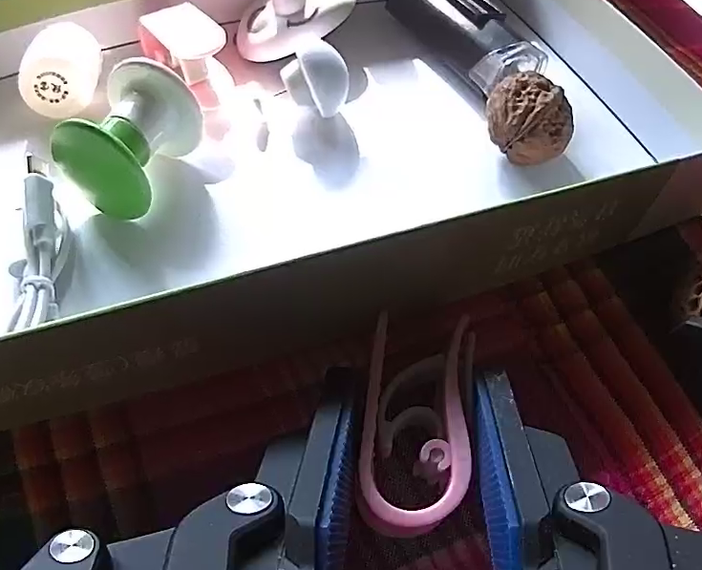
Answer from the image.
Prompt: How far is the surface at <622, 350> from the surface at <619, 332>? Give it in cm.
Response: 0.6 centimetres

Prompt: Where along the depth axis is the surface at <619, 332>, counting from the camera? Give it in cm.
Response: 14.7 centimetres

Prompt: In this picture, how far from the camera is the surface at <149, 432>? Give it in cm.
Response: 12.5 centimetres

Prompt: The surface at <656, 503> or the surface at <622, 350>, farther from camera?
Response: the surface at <622, 350>

